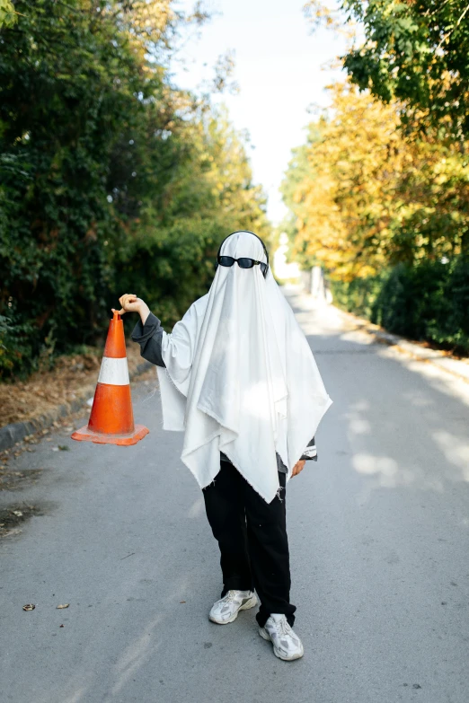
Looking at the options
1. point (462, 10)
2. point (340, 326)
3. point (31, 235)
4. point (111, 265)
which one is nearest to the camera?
point (462, 10)

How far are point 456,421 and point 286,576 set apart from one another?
5.67 m

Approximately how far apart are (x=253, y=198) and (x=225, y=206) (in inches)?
332

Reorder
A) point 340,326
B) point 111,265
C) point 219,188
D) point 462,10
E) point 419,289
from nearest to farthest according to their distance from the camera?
point 462,10 < point 111,265 < point 419,289 < point 340,326 < point 219,188

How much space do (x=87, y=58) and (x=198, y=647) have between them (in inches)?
331

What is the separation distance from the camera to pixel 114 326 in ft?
13.1

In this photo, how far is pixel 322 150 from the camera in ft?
60.8

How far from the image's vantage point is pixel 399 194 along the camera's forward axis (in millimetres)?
14734

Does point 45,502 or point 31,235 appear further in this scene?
point 31,235

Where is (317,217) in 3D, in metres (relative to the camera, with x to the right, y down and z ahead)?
(2.96, -4.77, 24.39)

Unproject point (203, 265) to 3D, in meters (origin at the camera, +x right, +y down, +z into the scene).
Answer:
(-0.87, -2.43, 19.25)

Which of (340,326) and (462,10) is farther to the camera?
(340,326)

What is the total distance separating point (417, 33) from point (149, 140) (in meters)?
8.60

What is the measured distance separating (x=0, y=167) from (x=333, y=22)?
27.2ft

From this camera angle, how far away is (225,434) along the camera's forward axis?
3.35 metres

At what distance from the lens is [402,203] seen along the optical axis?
529 inches

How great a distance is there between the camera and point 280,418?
11.1 feet

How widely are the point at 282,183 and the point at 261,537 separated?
62.4 m

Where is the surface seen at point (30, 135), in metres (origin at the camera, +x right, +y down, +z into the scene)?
(-3.20, -3.39, 10.73)

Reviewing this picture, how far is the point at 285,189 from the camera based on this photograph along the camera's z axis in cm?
6306

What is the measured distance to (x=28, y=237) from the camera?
1020 centimetres

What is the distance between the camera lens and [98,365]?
1212 cm

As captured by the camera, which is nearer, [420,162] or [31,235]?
[31,235]
